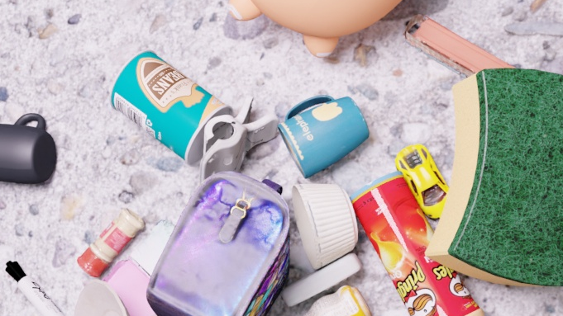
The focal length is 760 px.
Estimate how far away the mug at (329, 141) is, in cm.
102.6
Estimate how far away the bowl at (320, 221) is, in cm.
99.8
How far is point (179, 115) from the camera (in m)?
1.010
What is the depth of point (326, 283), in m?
0.999
